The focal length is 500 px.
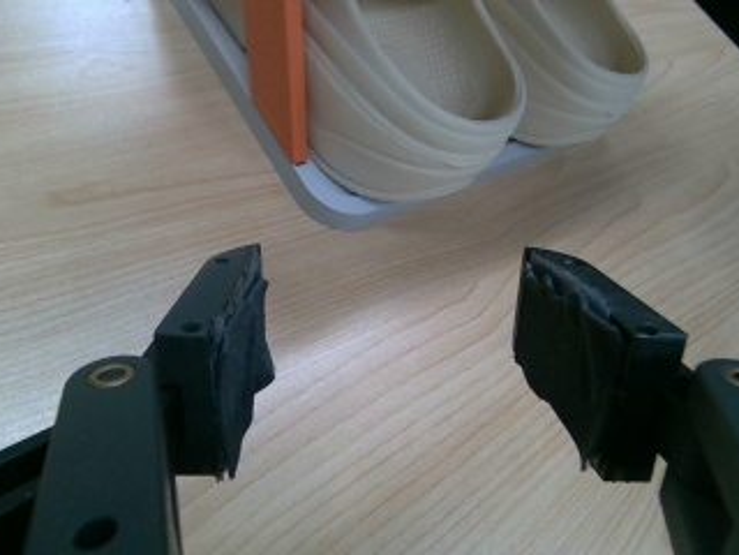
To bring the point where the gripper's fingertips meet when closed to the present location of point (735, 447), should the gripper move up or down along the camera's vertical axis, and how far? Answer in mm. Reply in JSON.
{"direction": "down", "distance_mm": 17}

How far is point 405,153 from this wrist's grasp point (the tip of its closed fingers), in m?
0.091

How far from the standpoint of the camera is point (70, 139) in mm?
183

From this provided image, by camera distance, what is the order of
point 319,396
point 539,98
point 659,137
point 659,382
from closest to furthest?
point 659,382 < point 319,396 < point 539,98 < point 659,137

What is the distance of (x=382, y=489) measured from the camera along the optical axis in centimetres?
17.3

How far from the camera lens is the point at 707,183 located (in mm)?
371

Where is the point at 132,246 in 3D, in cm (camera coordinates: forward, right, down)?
(17.5, -8.5, -1.1)

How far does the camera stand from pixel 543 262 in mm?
99

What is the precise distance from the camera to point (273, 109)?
0.203 m

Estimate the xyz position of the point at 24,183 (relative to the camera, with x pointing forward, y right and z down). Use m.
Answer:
(0.169, -0.121, -0.033)

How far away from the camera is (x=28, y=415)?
0.457 feet

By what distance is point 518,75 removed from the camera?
0.688 feet

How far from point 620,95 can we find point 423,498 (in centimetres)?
21.1

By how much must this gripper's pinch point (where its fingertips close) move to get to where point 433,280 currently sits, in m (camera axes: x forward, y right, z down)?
(0.113, 0.024, -0.001)

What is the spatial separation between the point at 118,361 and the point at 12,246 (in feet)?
0.399

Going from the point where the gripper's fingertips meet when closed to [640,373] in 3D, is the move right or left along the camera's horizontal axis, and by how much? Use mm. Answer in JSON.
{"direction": "right", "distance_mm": 36}

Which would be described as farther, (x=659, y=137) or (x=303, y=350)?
(x=659, y=137)

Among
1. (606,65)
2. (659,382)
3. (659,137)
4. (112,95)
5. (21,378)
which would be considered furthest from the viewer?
(659,137)

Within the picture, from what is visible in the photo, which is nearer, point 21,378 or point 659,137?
point 21,378

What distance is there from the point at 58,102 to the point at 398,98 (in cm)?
13.2

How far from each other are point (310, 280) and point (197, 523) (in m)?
0.094

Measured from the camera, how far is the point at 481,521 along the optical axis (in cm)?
18.3

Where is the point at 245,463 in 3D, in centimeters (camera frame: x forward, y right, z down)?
(15.8, -4.0, 6.0)

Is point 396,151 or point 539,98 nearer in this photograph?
point 396,151

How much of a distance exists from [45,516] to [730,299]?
0.366 m

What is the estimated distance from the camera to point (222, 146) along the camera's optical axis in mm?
211

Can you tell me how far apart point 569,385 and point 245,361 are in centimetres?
5.7
